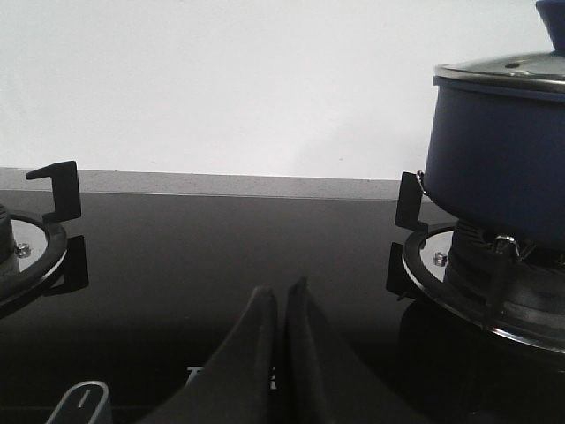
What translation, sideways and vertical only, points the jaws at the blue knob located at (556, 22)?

Right by 17.0 cm, up by 7.6 cm.

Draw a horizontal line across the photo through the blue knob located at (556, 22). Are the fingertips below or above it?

Below.

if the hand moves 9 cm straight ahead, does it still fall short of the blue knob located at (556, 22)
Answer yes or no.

Yes.

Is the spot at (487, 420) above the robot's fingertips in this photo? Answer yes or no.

No.

